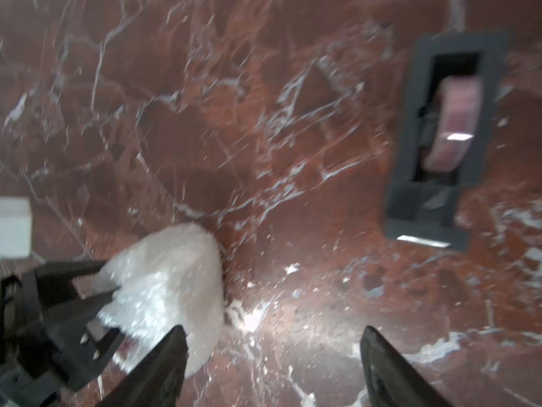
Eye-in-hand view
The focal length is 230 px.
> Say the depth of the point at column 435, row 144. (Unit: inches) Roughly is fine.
5 inches
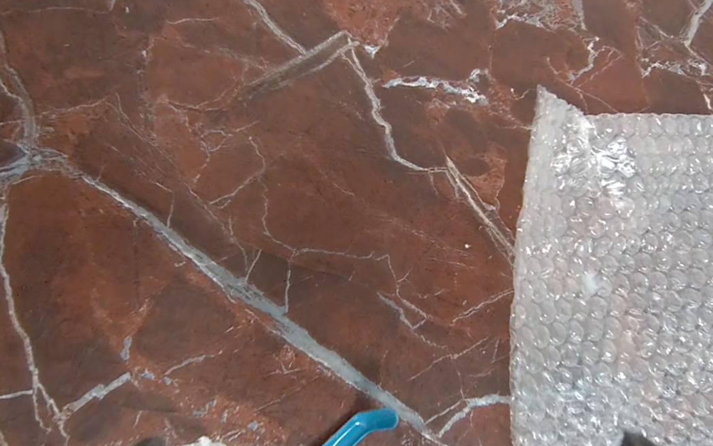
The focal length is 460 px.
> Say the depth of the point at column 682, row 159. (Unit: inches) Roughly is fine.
9 inches
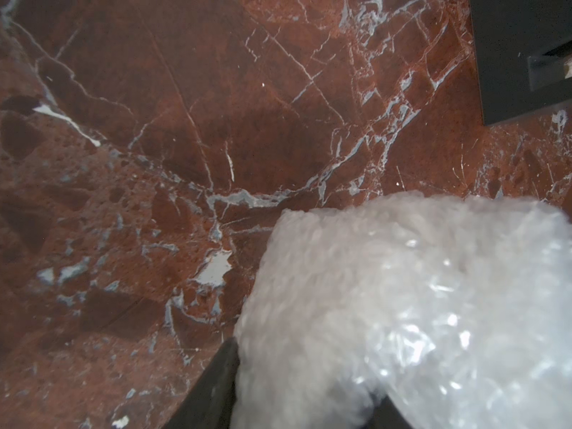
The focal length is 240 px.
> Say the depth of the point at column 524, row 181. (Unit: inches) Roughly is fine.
9 inches
